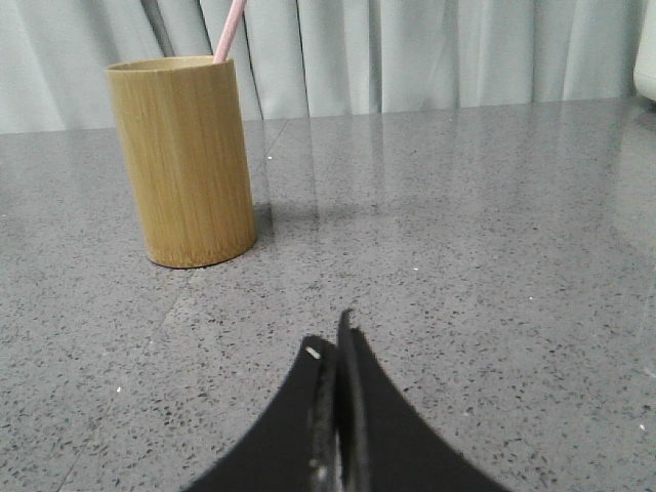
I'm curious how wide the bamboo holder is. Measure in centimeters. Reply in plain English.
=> About 7.6 cm, judging by the image.
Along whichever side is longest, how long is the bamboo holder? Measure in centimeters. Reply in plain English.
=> 14.9 cm.
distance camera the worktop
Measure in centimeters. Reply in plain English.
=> Maybe 35.6 cm.
